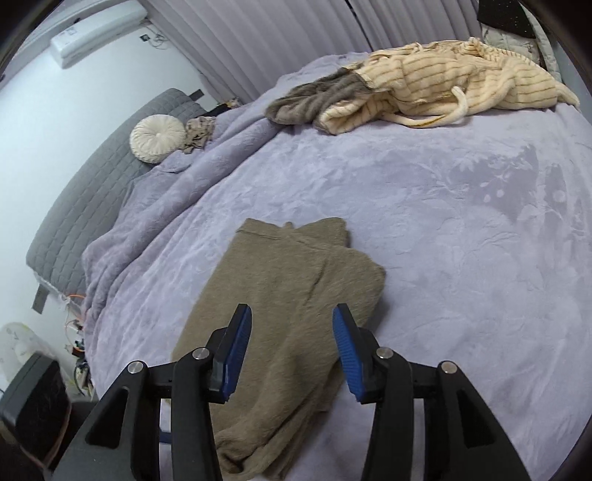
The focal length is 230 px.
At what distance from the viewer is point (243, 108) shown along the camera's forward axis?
1227 millimetres

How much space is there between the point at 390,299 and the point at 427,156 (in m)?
0.204

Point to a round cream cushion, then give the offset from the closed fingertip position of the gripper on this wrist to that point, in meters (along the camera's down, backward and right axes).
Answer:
[157, 137], offset (-0.733, -0.950, -0.804)

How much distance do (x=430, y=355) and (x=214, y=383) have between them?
6.77 inches

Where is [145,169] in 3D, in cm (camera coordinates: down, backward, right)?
(-50.9, -112.8, -88.8)

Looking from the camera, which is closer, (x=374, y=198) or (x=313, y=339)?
(x=313, y=339)

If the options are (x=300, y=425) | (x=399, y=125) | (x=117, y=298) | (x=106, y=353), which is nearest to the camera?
(x=300, y=425)

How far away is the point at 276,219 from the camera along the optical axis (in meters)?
0.361

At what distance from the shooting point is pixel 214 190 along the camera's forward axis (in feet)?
1.905

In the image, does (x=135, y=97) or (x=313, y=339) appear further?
(x=135, y=97)

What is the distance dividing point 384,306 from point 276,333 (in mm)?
107

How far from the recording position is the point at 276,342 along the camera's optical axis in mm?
204

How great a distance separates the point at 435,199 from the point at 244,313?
0.240 meters

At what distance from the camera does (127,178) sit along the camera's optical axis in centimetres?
105.2

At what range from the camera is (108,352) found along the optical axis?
0.428 m

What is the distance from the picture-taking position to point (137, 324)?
0.425m

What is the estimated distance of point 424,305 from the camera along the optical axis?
176 mm

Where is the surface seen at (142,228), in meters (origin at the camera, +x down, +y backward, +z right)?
(-0.074, -0.588, -0.453)
